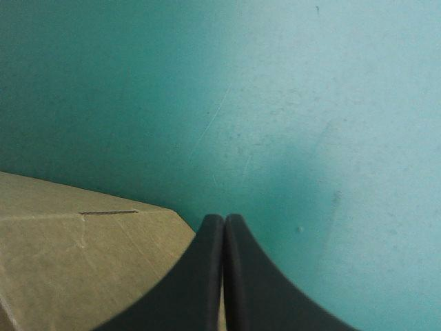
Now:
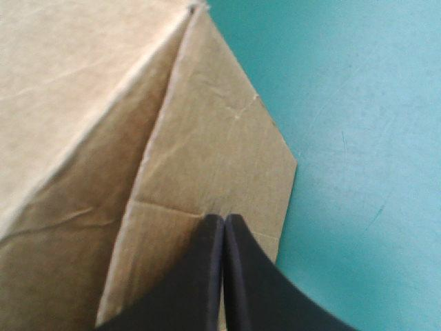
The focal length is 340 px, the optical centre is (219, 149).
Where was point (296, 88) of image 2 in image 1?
[167, 136]
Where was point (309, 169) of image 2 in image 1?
[191, 211]
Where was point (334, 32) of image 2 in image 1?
[190, 78]
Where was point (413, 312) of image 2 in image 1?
hidden
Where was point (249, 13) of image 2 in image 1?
[108, 64]
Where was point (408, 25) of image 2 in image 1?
[251, 67]
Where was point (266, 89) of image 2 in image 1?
[140, 140]
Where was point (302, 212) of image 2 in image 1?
hidden
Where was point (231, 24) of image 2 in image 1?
[93, 77]
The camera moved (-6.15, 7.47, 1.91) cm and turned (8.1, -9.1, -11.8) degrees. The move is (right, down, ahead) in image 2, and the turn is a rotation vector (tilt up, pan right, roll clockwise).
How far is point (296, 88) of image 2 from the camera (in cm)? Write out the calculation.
Match in image 1: (167, 136)
Lens distortion: small
Without the rotation = (167, 136) rotated by (-8.1, 9.1, 11.8) degrees = (220, 179)
Disparity in y = 179 - 88 = 91 px
Pixels from centre = 179 - 149 = 30 px
Depth = (focal length · move down - pixels from centre · move ahead) / disparity = (340 · 7.47 - 30 · 1.91) / 91 = (2539.8 - 57.3) / 91 = 2482.5 / 91 = 27.3 cm
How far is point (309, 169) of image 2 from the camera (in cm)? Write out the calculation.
Match in image 1: (191, 211)
Lens distortion: small
Without the rotation = (191, 211) rotated by (-8.1, 9.1, 11.8) degrees = (227, 260)
Disparity in y = 260 - 169 = 91 px
Pixels from centre = 260 - 149 = 111 px
Depth = (focal length · move down - pixels from centre · move ahead) / disparity = (340 · 7.47 - 111 · 1.91) / 91 = (2539.8 - 212.01) / 91 = 2327.79 / 91 = 25.6 cm
